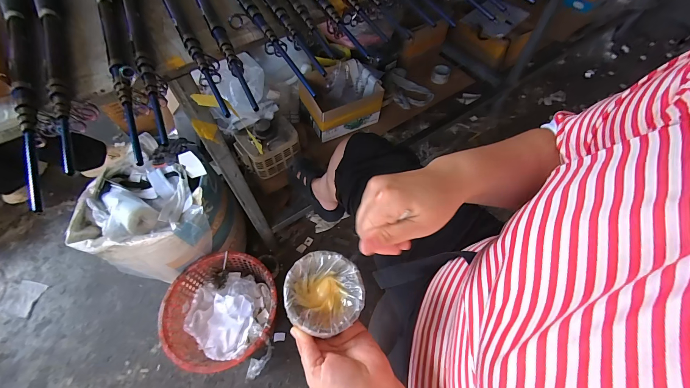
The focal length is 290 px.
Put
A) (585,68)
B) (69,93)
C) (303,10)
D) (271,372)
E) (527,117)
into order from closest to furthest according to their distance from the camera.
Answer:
(69,93)
(303,10)
(271,372)
(527,117)
(585,68)

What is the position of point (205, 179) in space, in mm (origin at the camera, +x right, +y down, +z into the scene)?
(-363, -38, 760)

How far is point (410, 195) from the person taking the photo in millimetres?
238

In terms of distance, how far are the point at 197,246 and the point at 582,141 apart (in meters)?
0.803

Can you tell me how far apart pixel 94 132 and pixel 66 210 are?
13.01 inches

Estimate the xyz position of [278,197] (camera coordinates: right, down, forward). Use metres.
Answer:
(-0.248, 0.013, 1.080)

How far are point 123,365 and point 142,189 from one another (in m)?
0.555

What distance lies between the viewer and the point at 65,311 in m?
0.966

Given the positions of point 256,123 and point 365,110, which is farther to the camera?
point 365,110

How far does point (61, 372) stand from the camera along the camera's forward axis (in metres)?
0.876

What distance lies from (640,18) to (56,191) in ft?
10.416

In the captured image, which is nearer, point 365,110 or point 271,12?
point 271,12

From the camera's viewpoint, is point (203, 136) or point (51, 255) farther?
point (51, 255)

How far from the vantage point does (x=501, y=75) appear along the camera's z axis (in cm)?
136.1

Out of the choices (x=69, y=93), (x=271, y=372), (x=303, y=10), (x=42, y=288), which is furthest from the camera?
(x=42, y=288)

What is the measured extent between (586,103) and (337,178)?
1.782 metres

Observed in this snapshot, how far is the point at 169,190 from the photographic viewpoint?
75.2cm

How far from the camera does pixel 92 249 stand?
641 mm

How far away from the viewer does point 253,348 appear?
2.282 ft

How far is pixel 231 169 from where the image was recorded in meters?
0.636

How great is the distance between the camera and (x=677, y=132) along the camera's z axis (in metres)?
0.186

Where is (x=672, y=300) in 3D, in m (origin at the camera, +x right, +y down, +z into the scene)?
(0.171, 0.056, 0.152)

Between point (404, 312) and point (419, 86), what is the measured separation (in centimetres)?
114.4
